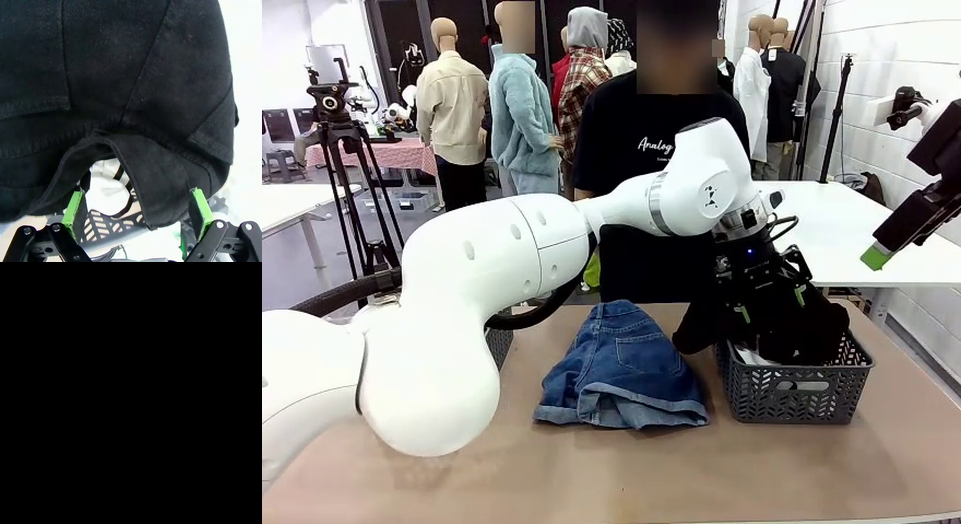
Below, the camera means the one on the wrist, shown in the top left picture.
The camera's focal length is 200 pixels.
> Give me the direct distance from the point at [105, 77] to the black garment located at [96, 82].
0.7 cm
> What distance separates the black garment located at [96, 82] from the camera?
12.0 cm
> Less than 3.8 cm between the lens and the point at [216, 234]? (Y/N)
N
